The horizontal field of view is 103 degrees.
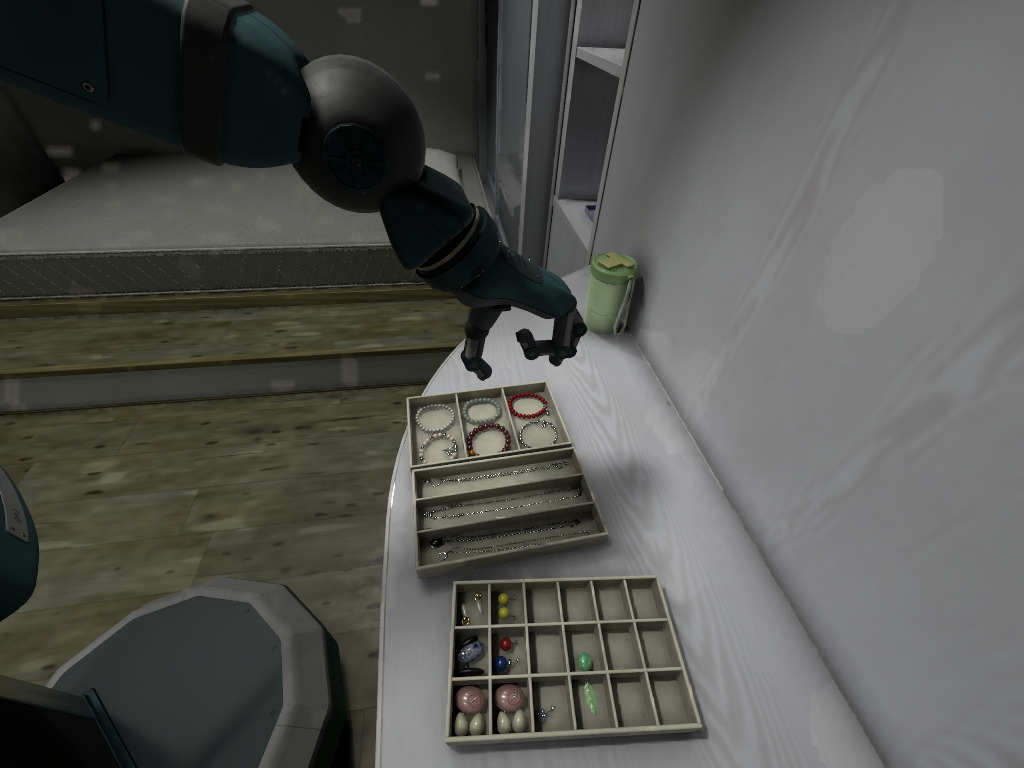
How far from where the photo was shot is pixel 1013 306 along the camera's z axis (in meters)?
0.244

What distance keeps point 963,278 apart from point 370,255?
171.7 centimetres

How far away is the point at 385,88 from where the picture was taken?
0.205m

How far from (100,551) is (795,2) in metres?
1.838

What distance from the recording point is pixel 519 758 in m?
0.334

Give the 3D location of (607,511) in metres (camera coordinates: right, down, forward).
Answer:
(0.116, 0.155, 0.497)

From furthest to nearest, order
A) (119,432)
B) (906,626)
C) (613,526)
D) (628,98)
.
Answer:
(119,432) → (628,98) → (613,526) → (906,626)

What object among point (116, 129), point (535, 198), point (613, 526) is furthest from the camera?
point (116, 129)

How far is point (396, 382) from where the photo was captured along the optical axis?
1.696 meters

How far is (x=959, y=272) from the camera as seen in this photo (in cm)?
26.8

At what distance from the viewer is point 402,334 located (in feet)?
5.402

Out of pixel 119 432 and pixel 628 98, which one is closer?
pixel 628 98

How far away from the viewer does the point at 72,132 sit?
221.0 cm

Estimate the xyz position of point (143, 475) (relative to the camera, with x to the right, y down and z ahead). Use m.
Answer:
(-1.217, 0.302, 1.350)

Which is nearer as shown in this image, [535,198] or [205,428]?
[535,198]

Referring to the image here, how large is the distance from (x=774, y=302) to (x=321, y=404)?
5.168 feet

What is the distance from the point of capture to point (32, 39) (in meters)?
0.157

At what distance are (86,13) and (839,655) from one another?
647mm

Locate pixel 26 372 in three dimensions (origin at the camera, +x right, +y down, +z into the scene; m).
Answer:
(-1.661, -0.039, 1.399)

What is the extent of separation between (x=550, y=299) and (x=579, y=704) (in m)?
0.350

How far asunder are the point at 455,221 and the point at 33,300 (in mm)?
2288

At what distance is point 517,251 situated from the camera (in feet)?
5.166

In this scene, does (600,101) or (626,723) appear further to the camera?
(600,101)
